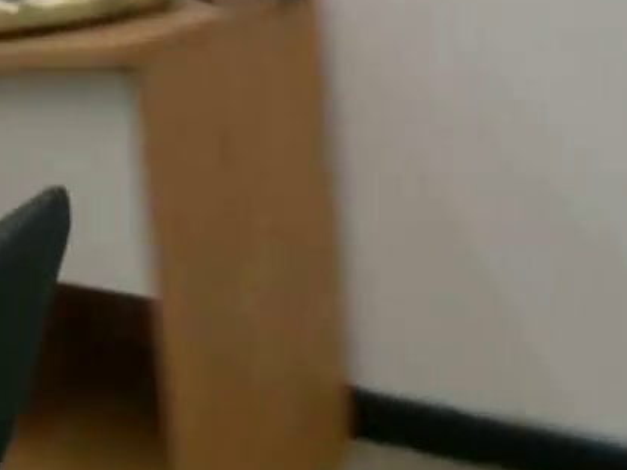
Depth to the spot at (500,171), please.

804 mm

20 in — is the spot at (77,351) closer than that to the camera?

no

